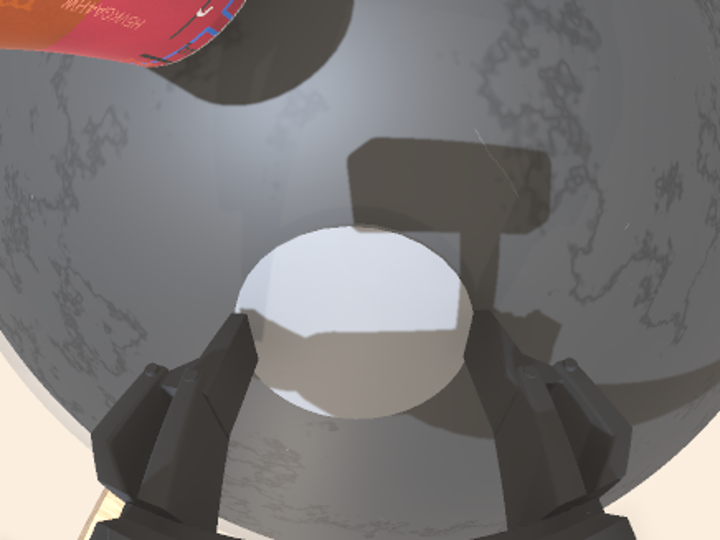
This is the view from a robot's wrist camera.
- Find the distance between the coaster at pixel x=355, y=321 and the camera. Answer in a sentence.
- The depth of the coaster at pixel x=355, y=321 is 111 millimeters.
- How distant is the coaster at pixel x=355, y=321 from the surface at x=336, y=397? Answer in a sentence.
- The real-world distance between the surface at x=336, y=397 and the coaster at pixel x=355, y=321 is approximately 45 millimeters.
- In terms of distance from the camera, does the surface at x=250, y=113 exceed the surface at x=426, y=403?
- No.
